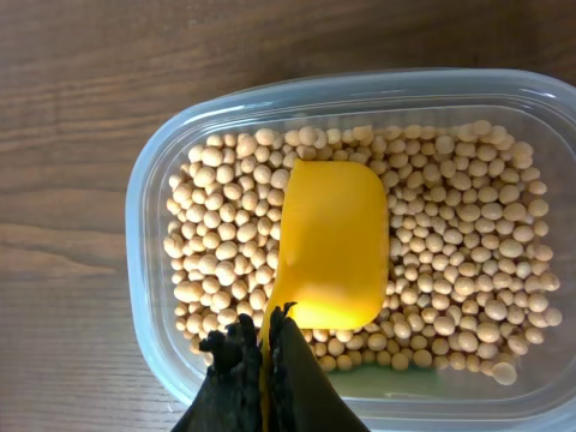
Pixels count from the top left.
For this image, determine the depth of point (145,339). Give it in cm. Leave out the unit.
13.8
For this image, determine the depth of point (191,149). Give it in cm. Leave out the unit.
13.9
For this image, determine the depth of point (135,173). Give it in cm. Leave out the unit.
13.6
